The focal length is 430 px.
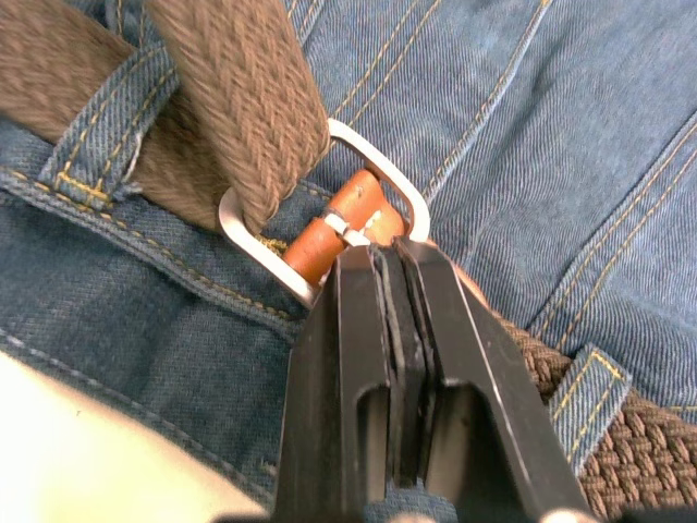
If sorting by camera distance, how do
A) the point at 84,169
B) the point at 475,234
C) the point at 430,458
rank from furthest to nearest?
the point at 475,234, the point at 84,169, the point at 430,458

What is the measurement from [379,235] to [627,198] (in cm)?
9.7

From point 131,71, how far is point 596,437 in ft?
0.435

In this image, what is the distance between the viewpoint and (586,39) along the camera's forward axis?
167 mm

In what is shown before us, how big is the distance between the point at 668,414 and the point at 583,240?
55 millimetres

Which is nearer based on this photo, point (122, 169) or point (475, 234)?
point (122, 169)

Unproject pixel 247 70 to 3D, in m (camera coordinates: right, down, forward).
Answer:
(-0.019, -0.034, 0.079)

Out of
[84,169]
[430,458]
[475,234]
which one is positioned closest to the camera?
[430,458]

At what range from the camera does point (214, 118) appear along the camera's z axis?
0.257 feet

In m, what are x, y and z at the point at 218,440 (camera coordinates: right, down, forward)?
(-0.031, 0.044, 0.102)

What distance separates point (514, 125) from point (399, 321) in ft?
0.357

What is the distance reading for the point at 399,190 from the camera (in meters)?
0.113

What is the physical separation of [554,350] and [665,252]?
0.061m

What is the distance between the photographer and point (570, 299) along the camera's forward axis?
126mm

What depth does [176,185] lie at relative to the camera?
0.102 m

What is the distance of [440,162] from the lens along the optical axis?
0.136 metres

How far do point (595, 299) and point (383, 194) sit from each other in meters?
0.071

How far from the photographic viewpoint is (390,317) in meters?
0.069

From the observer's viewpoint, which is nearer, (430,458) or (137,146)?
(430,458)

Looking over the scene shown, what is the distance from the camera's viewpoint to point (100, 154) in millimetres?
95

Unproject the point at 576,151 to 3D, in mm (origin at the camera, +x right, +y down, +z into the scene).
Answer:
(79, -36, 148)

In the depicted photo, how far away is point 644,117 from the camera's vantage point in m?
0.162

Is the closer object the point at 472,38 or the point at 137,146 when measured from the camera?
the point at 137,146
